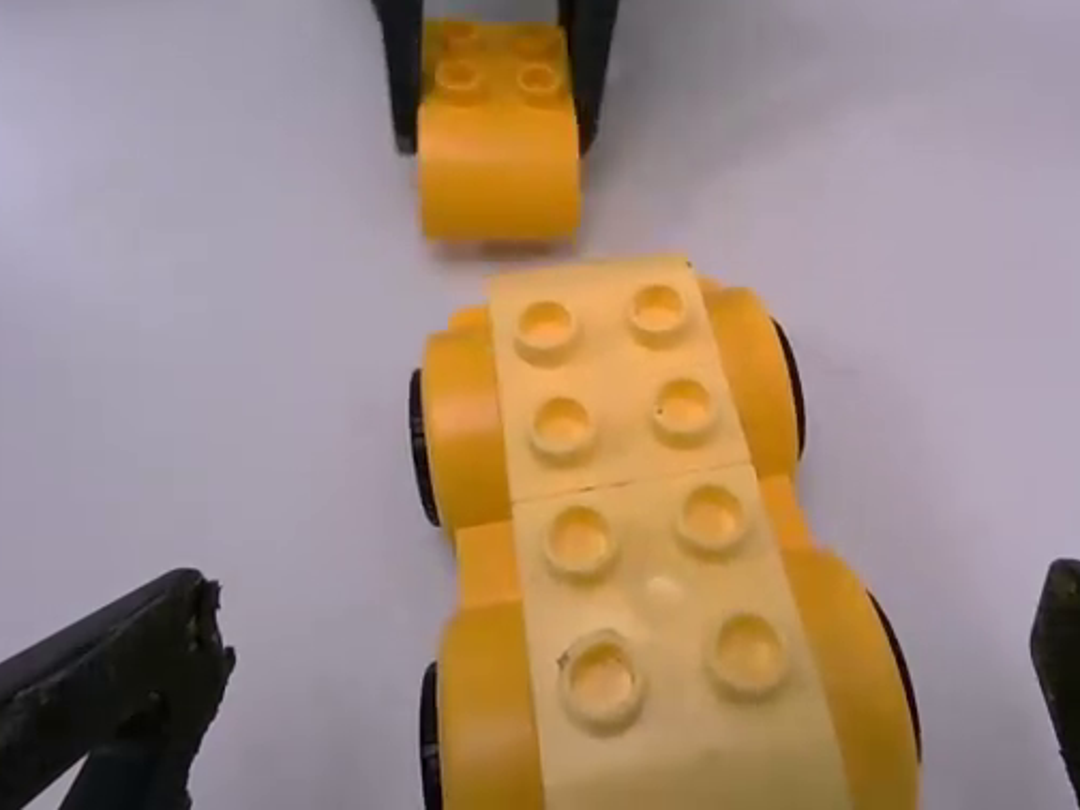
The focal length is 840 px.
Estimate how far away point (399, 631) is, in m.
0.136
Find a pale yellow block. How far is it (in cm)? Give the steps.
Position in the image: (665, 714)
Opposite edges: (532, 673), (804, 634)
Size in the image = √((804 − 532)² + (673 − 634)²) = 275 px
Physical size ≈ 3.1 cm
Depth = focal length × physical size ÷ size in the image = 840 × 3.1 ÷ 275 = 9.5 cm
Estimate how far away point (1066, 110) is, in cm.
21.4
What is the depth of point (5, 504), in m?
0.150
